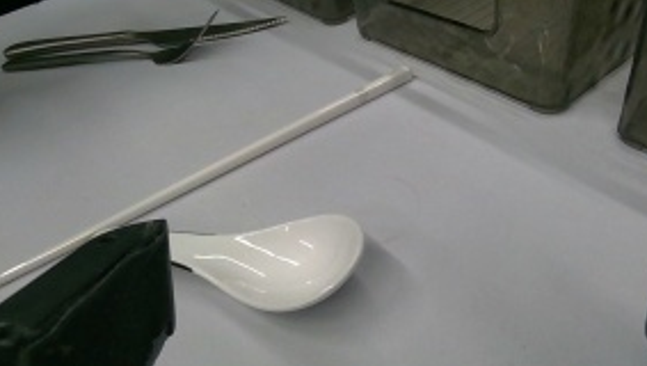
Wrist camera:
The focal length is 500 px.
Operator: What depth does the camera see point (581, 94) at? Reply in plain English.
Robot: It's 23.0 cm away.
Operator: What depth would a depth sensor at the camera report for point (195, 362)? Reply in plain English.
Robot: Somewhere near 17.5 cm.
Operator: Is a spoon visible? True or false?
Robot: true
